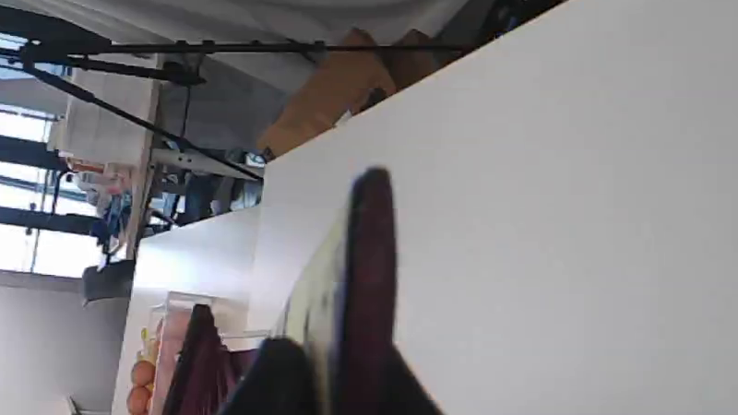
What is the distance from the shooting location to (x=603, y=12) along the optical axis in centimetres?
49.1

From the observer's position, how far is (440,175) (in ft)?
2.054

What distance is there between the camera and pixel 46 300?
103.94 inches

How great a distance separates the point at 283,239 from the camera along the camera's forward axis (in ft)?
3.048

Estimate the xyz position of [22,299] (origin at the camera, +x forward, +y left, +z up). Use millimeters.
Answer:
(2617, 1119, -297)

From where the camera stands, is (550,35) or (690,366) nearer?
(690,366)

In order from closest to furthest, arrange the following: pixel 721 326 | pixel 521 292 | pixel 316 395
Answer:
1. pixel 316 395
2. pixel 721 326
3. pixel 521 292

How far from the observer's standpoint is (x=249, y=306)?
0.978 meters

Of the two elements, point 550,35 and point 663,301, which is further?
point 550,35

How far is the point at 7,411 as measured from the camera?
8.328 feet

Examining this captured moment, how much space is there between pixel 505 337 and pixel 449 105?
0.699ft

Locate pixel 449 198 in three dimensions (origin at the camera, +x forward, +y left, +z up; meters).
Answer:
(0.605, -0.059, 0.006)

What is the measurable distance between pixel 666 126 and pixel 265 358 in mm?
353

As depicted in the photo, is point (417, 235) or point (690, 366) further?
point (417, 235)

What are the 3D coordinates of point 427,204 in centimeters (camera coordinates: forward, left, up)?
(63.3, -4.5, 0.2)

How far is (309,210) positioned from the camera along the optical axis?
0.870 metres

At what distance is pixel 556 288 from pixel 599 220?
46mm

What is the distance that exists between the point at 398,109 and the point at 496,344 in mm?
288

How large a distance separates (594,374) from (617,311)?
0.034 m

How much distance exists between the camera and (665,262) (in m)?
0.396

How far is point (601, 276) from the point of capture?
434 mm

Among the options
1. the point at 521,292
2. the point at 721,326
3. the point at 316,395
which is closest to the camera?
the point at 316,395

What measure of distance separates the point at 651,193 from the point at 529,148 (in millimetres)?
120
